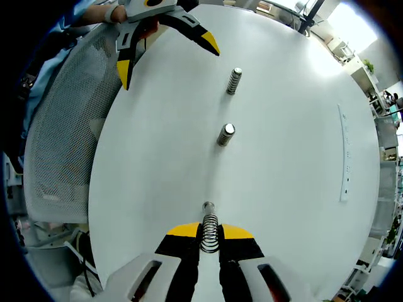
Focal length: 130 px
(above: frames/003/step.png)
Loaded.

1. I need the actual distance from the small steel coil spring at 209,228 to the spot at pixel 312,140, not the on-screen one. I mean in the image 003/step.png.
approximately 26.3 cm
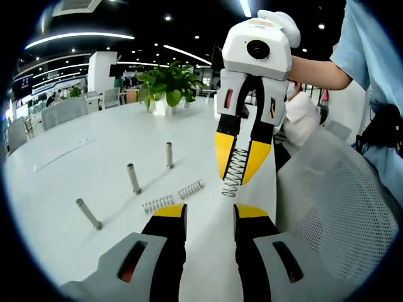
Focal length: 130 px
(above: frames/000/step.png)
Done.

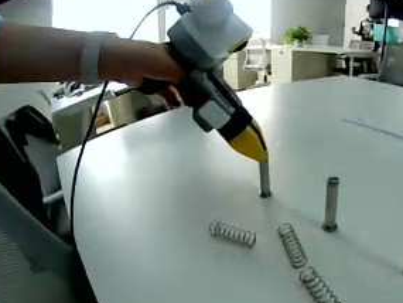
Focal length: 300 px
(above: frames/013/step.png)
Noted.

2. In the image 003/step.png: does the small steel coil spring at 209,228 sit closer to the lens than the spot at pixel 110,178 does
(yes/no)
yes
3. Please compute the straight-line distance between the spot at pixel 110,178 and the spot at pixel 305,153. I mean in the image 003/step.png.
approximately 36.6 cm
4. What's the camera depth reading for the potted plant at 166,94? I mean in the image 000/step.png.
approximately 58.1 cm
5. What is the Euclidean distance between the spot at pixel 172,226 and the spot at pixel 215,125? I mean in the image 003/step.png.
approximately 17.5 cm
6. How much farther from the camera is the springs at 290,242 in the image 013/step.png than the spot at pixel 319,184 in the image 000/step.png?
10.6 cm
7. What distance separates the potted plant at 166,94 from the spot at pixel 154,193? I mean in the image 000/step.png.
approximately 50.9 cm
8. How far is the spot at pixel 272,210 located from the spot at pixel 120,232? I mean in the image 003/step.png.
approximately 27.2 cm
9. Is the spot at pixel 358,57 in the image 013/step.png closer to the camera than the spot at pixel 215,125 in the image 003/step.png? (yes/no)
no
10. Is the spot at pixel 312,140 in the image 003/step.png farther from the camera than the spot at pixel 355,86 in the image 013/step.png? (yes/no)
no
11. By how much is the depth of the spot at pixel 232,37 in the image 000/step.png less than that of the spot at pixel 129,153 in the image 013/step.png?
52.2 cm
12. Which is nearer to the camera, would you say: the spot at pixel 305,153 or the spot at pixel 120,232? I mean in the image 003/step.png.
the spot at pixel 120,232
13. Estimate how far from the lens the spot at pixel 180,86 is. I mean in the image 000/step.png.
approximately 60.3 cm
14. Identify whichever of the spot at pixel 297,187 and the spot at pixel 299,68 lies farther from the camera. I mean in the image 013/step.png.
the spot at pixel 299,68
